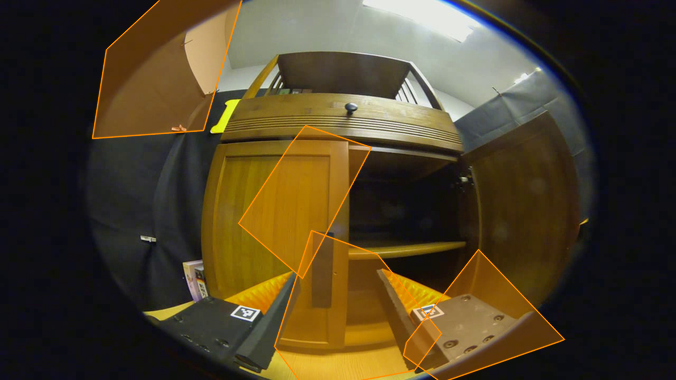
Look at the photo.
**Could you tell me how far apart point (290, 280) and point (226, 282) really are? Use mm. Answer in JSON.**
{"estimate_mm": 227}

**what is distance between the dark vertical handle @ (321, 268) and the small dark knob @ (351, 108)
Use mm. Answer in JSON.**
{"estimate_mm": 336}

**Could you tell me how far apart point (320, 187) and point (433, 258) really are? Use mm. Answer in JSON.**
{"estimate_mm": 408}

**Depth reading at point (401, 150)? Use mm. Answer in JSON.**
{"estimate_mm": 322}

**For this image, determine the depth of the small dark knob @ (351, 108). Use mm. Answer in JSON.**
{"estimate_mm": 306}

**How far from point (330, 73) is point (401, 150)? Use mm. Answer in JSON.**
{"estimate_mm": 629}

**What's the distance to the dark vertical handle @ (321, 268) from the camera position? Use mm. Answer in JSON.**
{"estimate_mm": 224}

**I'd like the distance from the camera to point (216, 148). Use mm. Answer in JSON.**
{"estimate_mm": 286}

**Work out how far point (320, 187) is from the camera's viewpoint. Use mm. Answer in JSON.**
{"estimate_mm": 284}

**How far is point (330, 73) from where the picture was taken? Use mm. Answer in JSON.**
{"estimate_mm": 613}

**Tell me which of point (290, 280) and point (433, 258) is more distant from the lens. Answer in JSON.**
{"estimate": "point (433, 258)"}

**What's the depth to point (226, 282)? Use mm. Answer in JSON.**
{"estimate_mm": 228}

